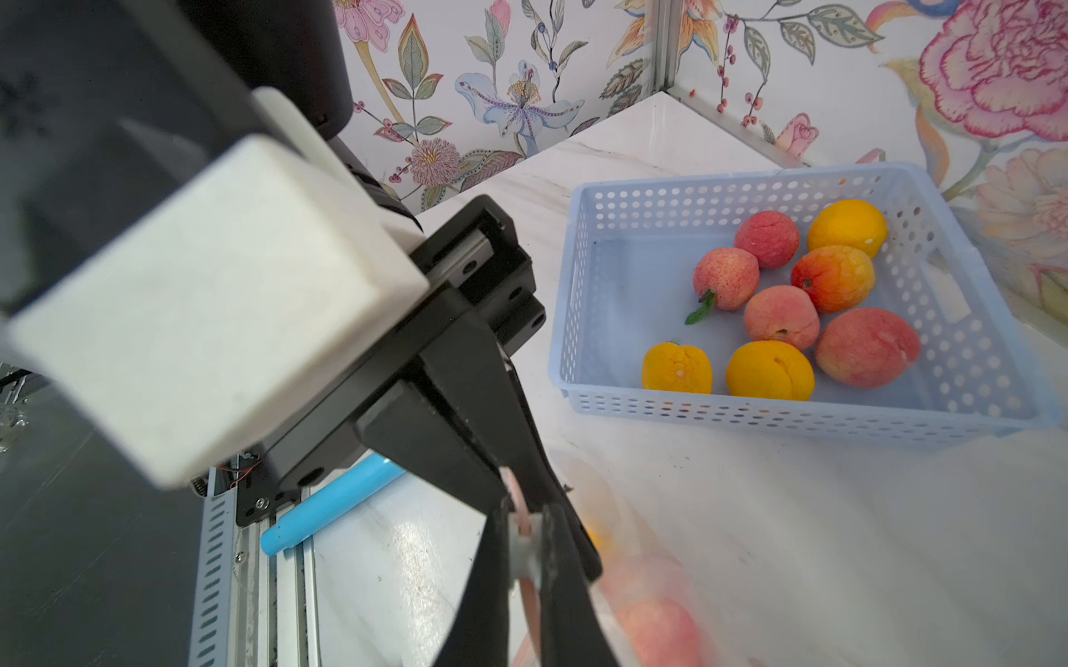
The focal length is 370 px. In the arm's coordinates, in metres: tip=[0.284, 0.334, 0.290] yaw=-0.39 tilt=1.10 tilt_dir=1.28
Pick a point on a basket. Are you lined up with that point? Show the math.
Basket: pixel (643, 228)
Going straight down, the gripper lands at: (586, 586)
Gap right in the image ≈ 0.105 m
Gap up in the image ≈ 0.351 m
Image right, in the arm's axes = (cos(yaw), sin(yaw)) = (cos(-0.39), sin(-0.39)) = (0.925, -0.380)
Image up, in the arm's axes = (-sin(yaw), cos(yaw)) = (0.380, 0.925)
Move = gap right × image right + gap up × image up = 0.105 × (0.925, -0.380) + 0.351 × (0.380, 0.925) = (0.231, 0.285) m
New position = tip + move = (0.284, 0.334) + (0.231, 0.285) = (0.515, 0.619) m
Distance to move = √(0.231² + 0.285²) = 0.367 m
Lined up (within 0.02 m)? 0.367 ≥ 0.02, so no
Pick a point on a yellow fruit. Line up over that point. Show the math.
Yellow fruit: pixel (769, 371)
Going straight down, the gripper lands at: (586, 586)
Gap right in the image ≈ 0.170 m
Gap up in the image ≈ 0.139 m
Image right, in the arm's axes = (cos(yaw), sin(yaw)) = (cos(-0.39), sin(-0.39)) = (0.925, -0.380)
Image up, in the arm's axes = (-sin(yaw), cos(yaw)) = (0.380, 0.925)
Move = gap right × image right + gap up × image up = 0.170 × (0.925, -0.380) + 0.139 × (0.380, 0.925) = (0.210, 0.064) m
New position = tip + move = (0.284, 0.334) + (0.210, 0.064) = (0.494, 0.398) m
Distance to move = √(0.210² + 0.064²) = 0.220 m
Lined up before the move (within 0.02 m)? 0.220 ≥ 0.02, so no
